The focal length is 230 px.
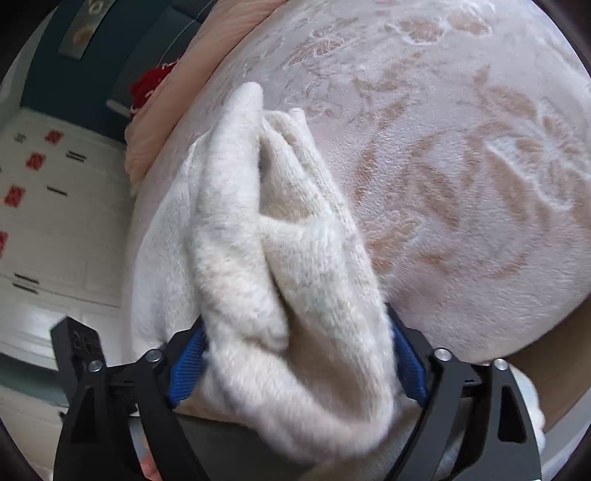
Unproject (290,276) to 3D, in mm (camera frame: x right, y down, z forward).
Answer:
(-2, 11, 95)

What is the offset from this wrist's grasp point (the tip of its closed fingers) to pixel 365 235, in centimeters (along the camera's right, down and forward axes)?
(4.7, -4.6, 2.4)

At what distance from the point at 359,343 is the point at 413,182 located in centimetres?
11.3

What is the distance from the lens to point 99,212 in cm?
127.8

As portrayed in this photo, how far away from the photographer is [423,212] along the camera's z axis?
0.131 metres

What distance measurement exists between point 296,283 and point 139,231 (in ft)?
3.071

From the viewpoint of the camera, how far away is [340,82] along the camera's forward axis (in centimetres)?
19.9

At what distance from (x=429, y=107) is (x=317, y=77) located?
16.5 cm

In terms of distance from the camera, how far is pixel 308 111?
0.223 m

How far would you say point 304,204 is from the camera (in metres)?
0.115

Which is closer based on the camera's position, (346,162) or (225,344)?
(225,344)

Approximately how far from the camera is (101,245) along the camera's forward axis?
3.999 feet

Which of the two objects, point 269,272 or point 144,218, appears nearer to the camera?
point 269,272

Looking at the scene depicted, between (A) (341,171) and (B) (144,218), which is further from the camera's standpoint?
(B) (144,218)

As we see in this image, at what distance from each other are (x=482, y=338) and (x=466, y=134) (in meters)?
0.131

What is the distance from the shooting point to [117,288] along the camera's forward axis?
1.208 m

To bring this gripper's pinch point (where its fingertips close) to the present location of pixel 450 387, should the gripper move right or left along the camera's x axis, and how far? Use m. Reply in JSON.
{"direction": "right", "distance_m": 0.047}

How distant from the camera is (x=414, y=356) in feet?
0.228

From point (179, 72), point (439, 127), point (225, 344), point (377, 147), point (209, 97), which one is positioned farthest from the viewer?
point (179, 72)

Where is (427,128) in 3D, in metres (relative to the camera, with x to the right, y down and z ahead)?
(0.097, -0.089, 0.131)

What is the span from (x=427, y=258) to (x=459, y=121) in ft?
0.343

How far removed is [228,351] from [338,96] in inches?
9.43

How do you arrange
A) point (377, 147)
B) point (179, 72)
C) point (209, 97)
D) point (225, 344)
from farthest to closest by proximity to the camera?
1. point (179, 72)
2. point (209, 97)
3. point (377, 147)
4. point (225, 344)

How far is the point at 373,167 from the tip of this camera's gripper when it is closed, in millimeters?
117

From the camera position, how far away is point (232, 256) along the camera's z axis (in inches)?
3.90

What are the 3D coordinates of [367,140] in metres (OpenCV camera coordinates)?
(0.058, -0.088, 0.165)

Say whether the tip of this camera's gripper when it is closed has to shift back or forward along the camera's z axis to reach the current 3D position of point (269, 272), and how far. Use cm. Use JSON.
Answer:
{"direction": "back", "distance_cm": 2.7}
